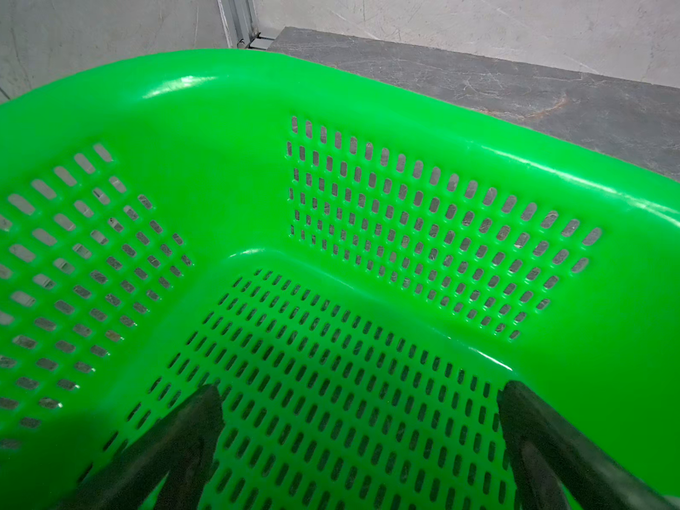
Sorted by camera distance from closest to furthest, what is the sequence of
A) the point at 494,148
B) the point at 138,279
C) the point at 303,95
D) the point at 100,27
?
the point at 494,148, the point at 303,95, the point at 138,279, the point at 100,27

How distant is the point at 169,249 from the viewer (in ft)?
0.523

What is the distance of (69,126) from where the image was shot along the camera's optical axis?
110 millimetres

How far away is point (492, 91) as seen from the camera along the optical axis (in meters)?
0.287

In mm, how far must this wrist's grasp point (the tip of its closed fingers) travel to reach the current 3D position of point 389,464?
53

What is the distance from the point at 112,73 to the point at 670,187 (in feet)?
0.683

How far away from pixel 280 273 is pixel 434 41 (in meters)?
0.367

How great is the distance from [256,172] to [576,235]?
146mm

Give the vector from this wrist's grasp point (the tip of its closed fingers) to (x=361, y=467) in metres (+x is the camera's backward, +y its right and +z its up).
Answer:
(-0.030, 0.003, -0.038)

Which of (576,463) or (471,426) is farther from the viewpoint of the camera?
(471,426)

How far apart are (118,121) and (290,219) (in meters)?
0.082

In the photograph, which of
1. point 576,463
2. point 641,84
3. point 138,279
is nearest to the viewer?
point 576,463

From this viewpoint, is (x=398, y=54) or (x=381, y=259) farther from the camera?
(x=398, y=54)

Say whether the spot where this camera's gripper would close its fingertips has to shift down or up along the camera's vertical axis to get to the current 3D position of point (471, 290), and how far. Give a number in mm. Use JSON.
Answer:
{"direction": "up", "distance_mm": 31}

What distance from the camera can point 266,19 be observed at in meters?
0.397

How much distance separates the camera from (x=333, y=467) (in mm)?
127

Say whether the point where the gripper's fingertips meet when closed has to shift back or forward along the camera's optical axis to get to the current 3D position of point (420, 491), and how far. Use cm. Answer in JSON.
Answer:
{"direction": "forward", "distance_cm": 2.5}

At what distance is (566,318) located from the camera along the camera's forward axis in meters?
0.120

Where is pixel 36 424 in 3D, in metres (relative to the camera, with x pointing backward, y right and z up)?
(-0.122, -0.116, -0.061)

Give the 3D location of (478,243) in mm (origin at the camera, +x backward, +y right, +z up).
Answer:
(-120, 61, 5)

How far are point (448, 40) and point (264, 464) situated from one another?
0.450 meters

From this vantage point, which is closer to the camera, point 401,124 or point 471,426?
point 401,124

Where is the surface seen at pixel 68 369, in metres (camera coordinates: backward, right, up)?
(-0.129, -0.112, -0.044)

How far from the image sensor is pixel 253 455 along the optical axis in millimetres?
131

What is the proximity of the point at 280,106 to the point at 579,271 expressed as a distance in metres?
0.141

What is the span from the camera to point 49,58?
22.0cm

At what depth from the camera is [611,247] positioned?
9.5cm
